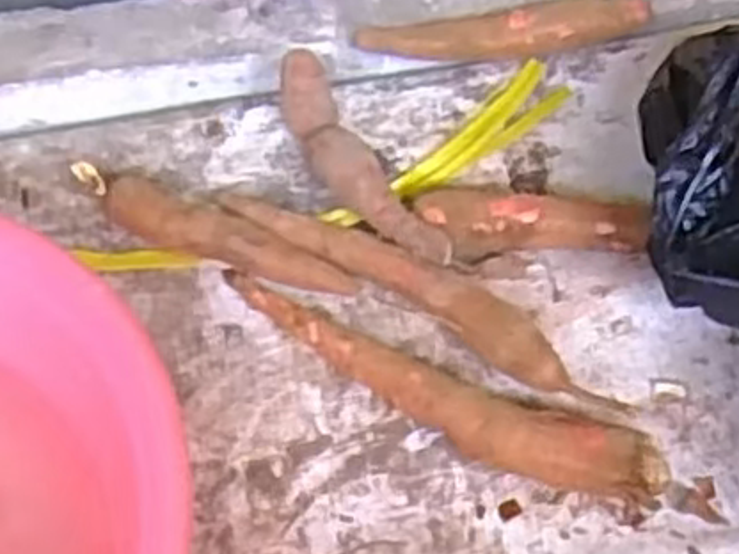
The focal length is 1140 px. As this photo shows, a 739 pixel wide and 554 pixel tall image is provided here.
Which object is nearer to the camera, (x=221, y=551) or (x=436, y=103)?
(x=221, y=551)

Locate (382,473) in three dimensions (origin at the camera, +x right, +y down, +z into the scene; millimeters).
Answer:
(8, 104, 609)

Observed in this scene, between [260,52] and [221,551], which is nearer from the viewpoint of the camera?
[221,551]

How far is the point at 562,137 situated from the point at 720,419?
0.224 meters

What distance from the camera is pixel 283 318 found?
0.656 m

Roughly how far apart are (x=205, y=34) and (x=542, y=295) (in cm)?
31.6

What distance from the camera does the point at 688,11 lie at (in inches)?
30.25

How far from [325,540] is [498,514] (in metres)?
0.089

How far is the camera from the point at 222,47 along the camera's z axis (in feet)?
2.614

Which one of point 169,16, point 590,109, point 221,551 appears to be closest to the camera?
point 221,551

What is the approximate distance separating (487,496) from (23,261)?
0.860 ft

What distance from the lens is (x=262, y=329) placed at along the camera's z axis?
0.669m

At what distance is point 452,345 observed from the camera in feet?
2.117

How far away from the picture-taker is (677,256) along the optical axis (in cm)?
56.7

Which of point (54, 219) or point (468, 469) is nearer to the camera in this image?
point (468, 469)

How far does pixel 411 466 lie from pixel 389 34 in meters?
0.319

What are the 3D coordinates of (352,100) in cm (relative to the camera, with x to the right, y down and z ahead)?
(-1.1, -11.9, 76.9)

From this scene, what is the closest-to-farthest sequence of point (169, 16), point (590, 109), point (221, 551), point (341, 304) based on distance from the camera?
point (221, 551) → point (341, 304) → point (590, 109) → point (169, 16)

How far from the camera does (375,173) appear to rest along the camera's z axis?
2.274ft

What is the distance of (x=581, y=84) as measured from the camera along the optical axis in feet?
2.471

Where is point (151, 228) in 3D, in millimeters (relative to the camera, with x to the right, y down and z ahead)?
(-128, -29, 695)

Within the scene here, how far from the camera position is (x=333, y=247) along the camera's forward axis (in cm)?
67.3

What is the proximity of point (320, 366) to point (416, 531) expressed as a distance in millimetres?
115
